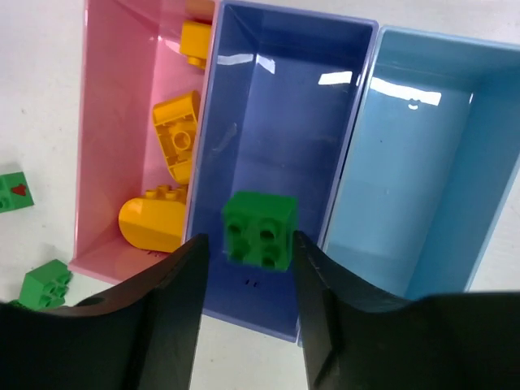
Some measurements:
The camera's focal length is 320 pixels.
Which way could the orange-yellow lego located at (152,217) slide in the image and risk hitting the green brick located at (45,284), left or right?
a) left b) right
a
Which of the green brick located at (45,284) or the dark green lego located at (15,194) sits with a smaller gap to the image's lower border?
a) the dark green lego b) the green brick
b
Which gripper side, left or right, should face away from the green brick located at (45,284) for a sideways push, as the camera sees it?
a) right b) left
a
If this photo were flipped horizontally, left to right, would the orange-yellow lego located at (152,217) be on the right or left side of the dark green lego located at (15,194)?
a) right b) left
b
